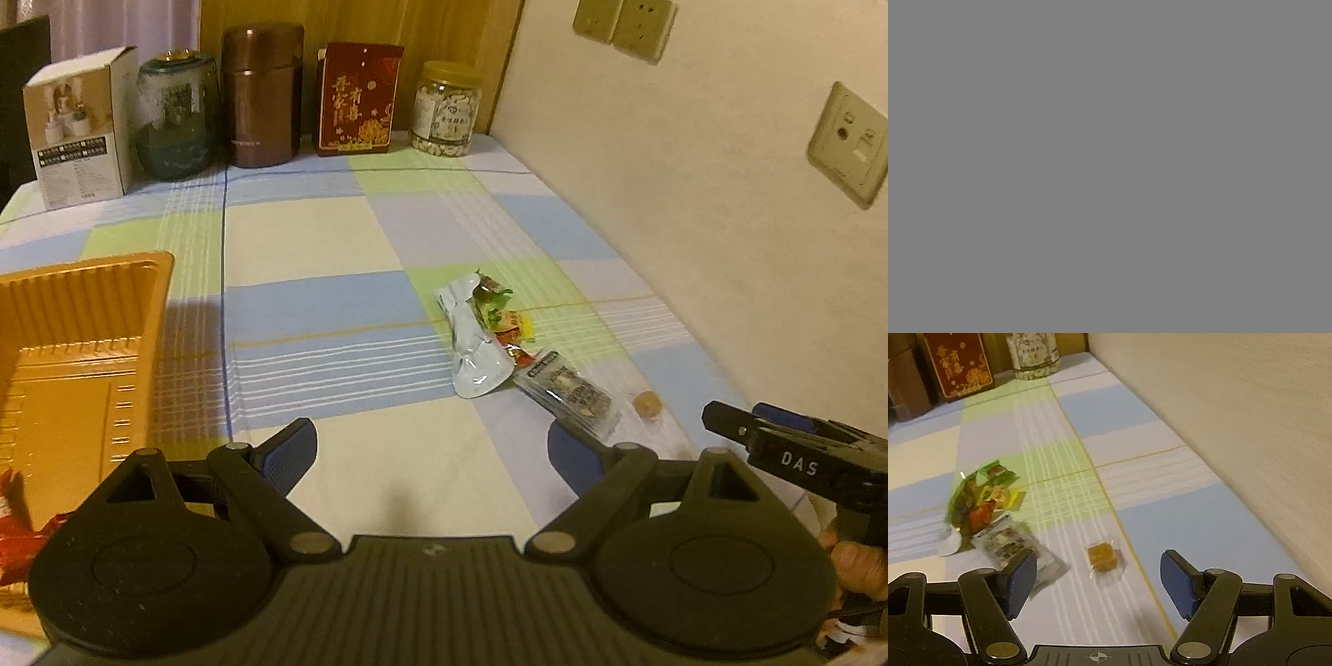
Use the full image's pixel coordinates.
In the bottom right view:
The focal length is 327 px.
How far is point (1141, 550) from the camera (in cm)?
27.8
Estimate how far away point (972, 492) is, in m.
0.338
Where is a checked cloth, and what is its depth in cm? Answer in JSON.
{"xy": [1142, 481], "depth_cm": 35.0}
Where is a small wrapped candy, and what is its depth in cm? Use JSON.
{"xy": [1104, 556], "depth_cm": 26.5}
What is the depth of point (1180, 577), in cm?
10.4
